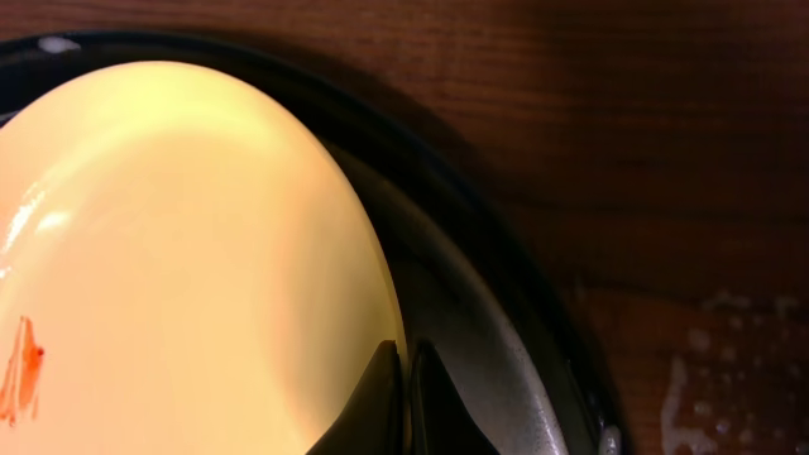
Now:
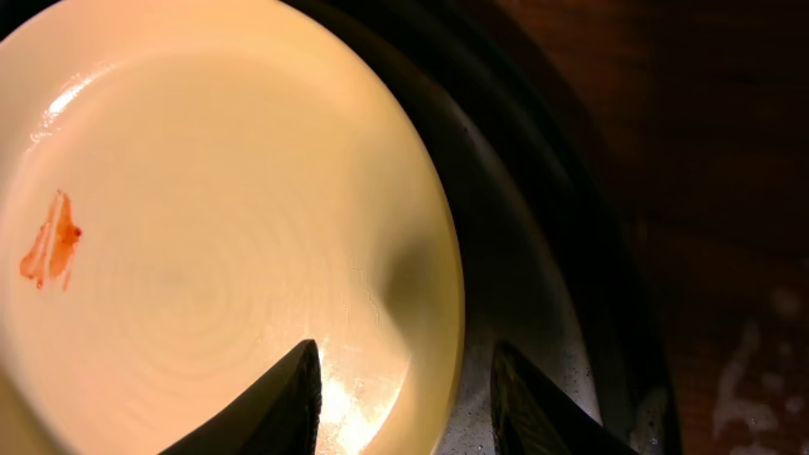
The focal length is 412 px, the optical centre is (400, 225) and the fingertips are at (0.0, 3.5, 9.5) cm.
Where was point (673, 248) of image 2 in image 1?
[607, 305]
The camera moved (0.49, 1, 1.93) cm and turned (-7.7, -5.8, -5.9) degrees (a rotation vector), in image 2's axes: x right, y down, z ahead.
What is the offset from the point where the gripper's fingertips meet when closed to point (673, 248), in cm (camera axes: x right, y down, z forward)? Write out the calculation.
Match in image 1: (607, 305)
Lens distortion: small
With the camera's turn undone = (607, 305) rotated by (7.7, 5.8, 5.9) degrees = (650, 275)
Shift in y = 275 − 248 = 27 px
Pixels from centre = 275 − 225 = 50 px
Depth = (focal length × move down − pixels from centre × move ahead) ÷ shift = (412 × 1 − 50 × 1.93) ÷ 27 = (412 − 96.5) ÷ 27 = 315.5 ÷ 27 = 11.7 cm
Right of the camera = (x − centre x) × depth ÷ focal length = (673 − 400) × 11.7 ÷ 412 = 7.8 cm
Down from the camera = (y − centre y) × depth ÷ focal length = (248 − 225) × 11.7 ÷ 412 = 0.7 cm
From the fingertips = (right, down, depth) − fingertips = (7.8, 0.7, 11.7) − (0.0, 3.5, 9.5) = (7.8, -2.8, 2.2) cm
Between the fingers? no
